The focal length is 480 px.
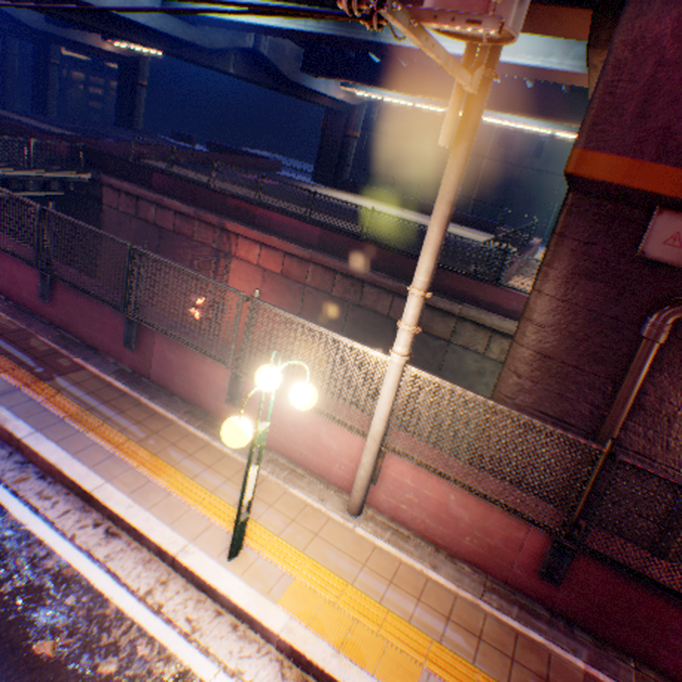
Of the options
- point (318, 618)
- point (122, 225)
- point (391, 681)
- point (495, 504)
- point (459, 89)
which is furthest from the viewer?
point (122, 225)

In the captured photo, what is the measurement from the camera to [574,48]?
508 inches

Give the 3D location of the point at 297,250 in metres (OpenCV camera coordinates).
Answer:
(-1.67, -3.62, 18.23)

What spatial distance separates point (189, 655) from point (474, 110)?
5.83 metres

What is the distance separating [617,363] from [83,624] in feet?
21.5

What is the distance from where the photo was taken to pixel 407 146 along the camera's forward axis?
47217 mm

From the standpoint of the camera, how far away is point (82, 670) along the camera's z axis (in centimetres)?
446

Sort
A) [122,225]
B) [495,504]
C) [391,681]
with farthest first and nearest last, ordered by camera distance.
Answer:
1. [122,225]
2. [495,504]
3. [391,681]

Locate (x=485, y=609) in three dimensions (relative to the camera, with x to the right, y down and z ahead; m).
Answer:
(1.62, 2.97, 5.71)

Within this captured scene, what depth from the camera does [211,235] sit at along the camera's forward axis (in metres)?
20.2

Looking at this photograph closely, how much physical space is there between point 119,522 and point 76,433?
1.64 m

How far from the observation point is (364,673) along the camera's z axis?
4780 mm

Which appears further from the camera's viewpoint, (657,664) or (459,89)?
(657,664)

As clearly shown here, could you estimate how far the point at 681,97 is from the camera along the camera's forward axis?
5001mm

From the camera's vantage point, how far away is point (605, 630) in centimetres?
562

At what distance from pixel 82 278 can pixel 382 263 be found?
11026mm

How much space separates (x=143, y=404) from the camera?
7557mm

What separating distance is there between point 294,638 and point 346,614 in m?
0.61

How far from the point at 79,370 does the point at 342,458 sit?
183 inches

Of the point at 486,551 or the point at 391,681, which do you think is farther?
the point at 486,551

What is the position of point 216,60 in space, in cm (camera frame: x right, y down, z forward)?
(-678, -1532, 2428)

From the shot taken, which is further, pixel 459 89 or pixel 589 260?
pixel 589 260

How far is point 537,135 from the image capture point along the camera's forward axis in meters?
42.9
